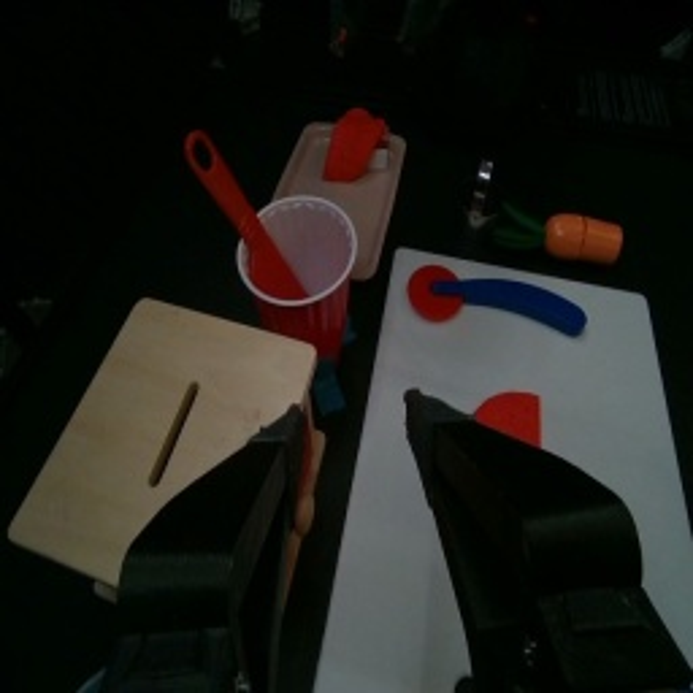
(1) How far do you reckon the white board @ x=591, y=407 is from the spot at x=385, y=426? If something is missing from the image, reply "can't see it".
Solution: 184 mm
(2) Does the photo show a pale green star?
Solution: nope
